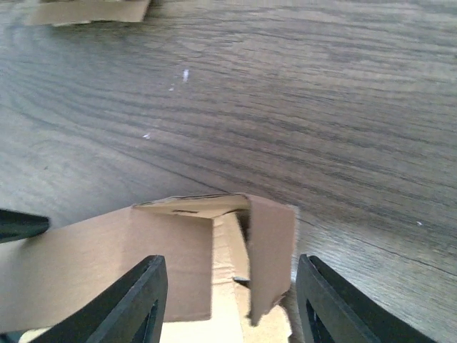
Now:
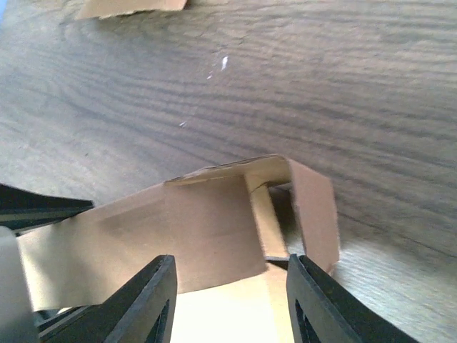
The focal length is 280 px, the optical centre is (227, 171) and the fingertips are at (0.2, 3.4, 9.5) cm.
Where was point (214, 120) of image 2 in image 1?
[178, 132]
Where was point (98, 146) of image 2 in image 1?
[58, 159]
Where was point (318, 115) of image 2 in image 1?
[276, 127]
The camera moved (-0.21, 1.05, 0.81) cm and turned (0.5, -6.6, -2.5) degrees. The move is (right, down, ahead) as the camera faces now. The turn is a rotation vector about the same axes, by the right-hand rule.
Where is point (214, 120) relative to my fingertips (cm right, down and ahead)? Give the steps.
Same point in image 1: (178, 132)
Lens distortion: small
Corrected for the turn = (178, 132) rotated by (-0.5, 6.6, 2.5) degrees = (212, 134)
Shift in y = 134 - 120 = 14 px
Pixels from centre = 134 - 171 = -37 px
Depth = (focal length × move down - pixels from centre × move ahead) / shift = (280 × 1.05 - (-37) × 0.81) / 14 = (294 - (-29.97)) / 14 = 323.97 / 14 = 23.1 cm
Right of the camera = (x - centre x) × depth / focal length = (214 - 227) × 23.1 / 280 = -1.1 cm
Down from the camera = (y - centre y) × depth / focal length = (120 - 171) × 23.1 / 280 = -4.2 cm
Offset = (right, down, depth) - fingertips = (-1.1, -4.2, 23.1) - (0.2, 3.4, 9.5) = (-1.3, -7.6, 13.6) cm
Would the fingertips close on that exact spot? no
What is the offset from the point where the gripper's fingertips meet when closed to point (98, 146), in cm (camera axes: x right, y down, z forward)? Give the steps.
Same point in image 1: (58, 159)
Lens distortion: small
Corrected for the turn = (58, 159) rotated by (-0.5, 6.6, 2.5) degrees = (100, 156)
Shift in y = 156 - 146 = 10 px
Pixels from centre = 156 - 171 = -15 px
Depth = (focal length × move down - pixels from centre × move ahead) / shift = (280 × 1.05 - (-15) × 0.81) / 10 = (294 - (-12.15)) / 10 = 306.15 / 10 = 30.6 cm
Right of the camera = (x - centre x) × depth / focal length = (98 - 227) × 30.6 / 280 = -14.1 cm
Down from the camera = (y - centre y) × depth / focal length = (146 - 171) × 30.6 / 280 = -2.7 cm
Offset = (right, down, depth) - fingertips = (-14.1, -2.7, 30.6) - (0.2, 3.4, 9.5) = (-14.3, -6.1, 21.1) cm
Would the fingertips close on that exact spot? no
